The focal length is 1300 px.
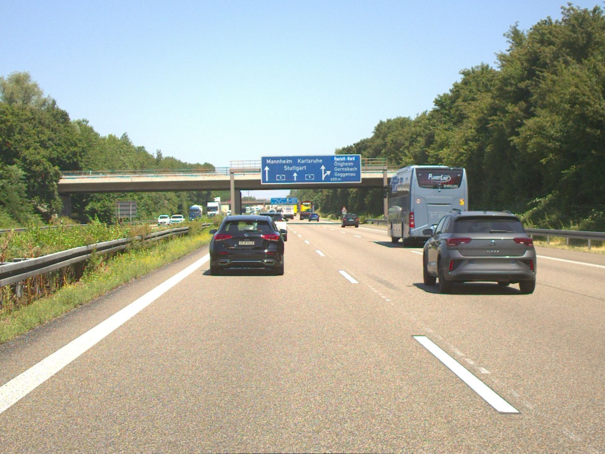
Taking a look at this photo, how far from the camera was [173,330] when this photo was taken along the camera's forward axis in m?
16.7

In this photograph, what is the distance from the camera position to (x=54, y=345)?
14688 millimetres

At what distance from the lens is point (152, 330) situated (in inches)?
655

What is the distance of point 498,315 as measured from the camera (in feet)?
63.8

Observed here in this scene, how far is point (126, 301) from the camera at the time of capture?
71.2 ft

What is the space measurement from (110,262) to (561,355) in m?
17.7

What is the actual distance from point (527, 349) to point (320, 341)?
2.45 m

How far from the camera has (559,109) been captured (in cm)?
7741

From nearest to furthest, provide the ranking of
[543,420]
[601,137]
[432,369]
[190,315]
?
[543,420], [432,369], [190,315], [601,137]

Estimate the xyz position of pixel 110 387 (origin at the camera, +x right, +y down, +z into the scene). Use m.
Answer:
(-1.67, 1.38, 11.20)

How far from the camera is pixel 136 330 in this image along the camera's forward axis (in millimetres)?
16708

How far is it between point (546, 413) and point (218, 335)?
680cm

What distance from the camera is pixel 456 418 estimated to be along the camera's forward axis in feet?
31.8

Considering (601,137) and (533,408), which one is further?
(601,137)

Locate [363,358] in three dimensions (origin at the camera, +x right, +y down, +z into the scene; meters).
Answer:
(0.64, 1.37, 13.60)

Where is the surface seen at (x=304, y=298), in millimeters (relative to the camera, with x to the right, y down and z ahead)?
(34, 1262, 22928)

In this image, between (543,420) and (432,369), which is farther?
(432,369)

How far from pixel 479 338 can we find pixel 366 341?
145 cm

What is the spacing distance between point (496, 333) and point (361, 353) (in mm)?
2992

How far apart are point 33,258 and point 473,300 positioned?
7.60m

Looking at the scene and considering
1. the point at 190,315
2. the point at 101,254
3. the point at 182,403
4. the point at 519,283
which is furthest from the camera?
the point at 101,254

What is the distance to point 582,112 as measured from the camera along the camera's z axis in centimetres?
6938

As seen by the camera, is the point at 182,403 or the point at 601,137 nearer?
the point at 182,403
